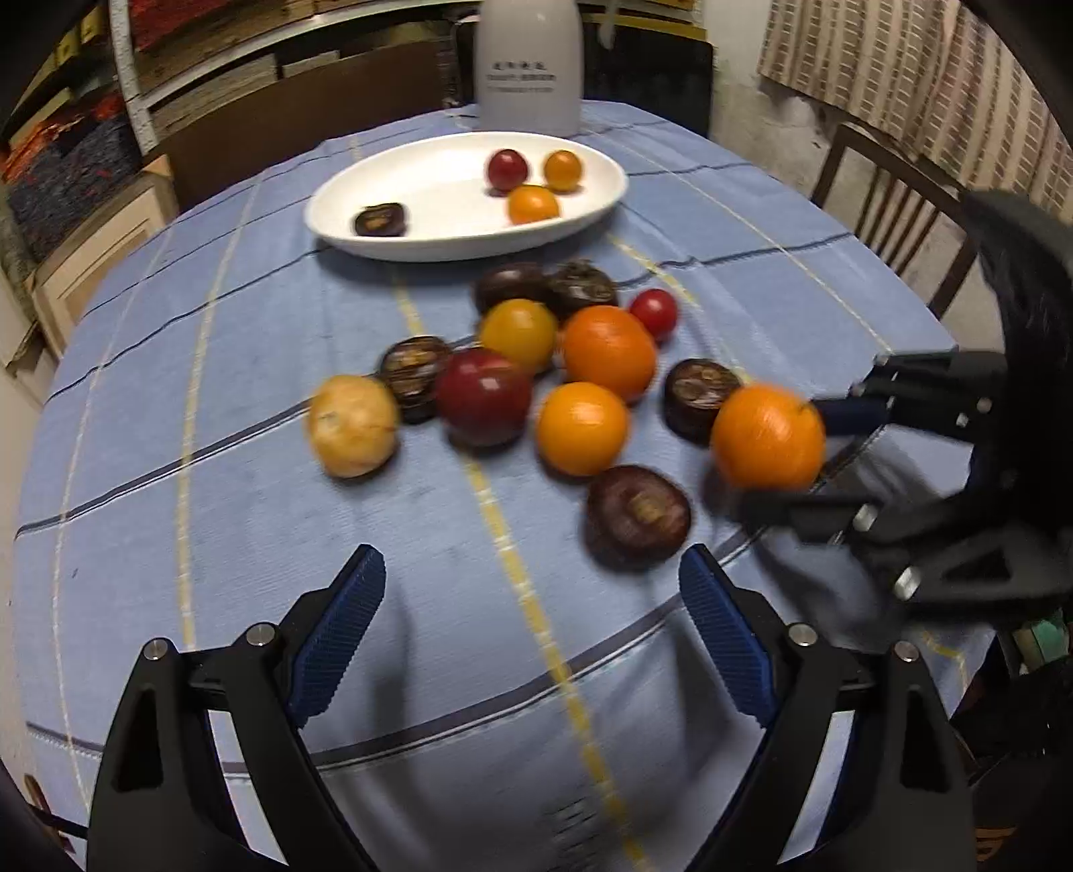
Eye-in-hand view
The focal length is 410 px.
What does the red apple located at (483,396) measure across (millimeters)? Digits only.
38
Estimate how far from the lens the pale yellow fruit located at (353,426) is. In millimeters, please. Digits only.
149
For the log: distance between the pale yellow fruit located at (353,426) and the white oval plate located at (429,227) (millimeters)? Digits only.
198
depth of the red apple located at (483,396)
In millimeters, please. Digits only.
154
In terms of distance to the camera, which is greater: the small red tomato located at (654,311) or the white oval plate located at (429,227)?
white oval plate
